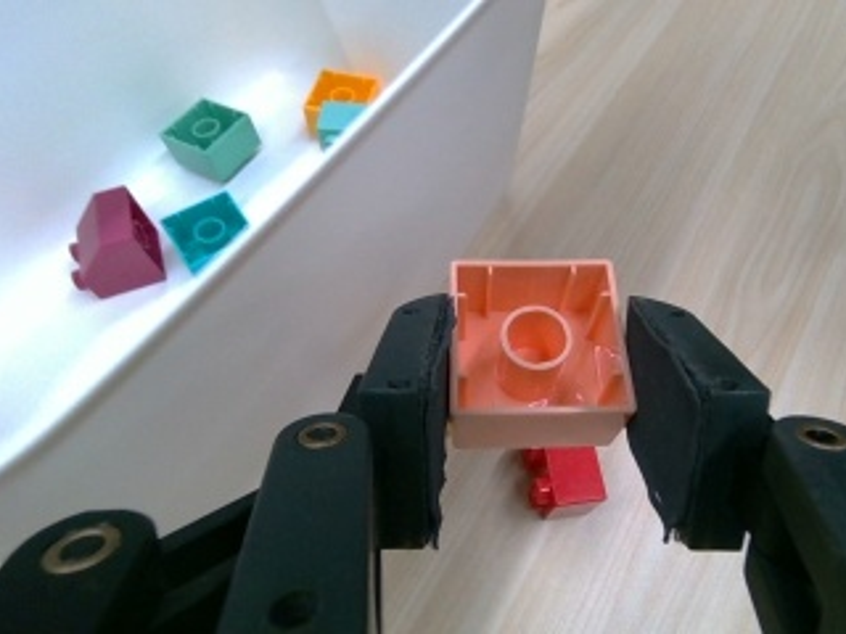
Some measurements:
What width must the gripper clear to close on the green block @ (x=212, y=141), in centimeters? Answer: Roughly 3.8 centimeters.
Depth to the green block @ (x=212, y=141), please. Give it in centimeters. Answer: It's roughly 28.1 centimeters from the lens.
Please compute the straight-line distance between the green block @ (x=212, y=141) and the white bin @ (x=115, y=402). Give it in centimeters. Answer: The distance is about 22.0 centimeters.
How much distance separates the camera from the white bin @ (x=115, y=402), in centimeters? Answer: 9.9 centimeters, roughly.
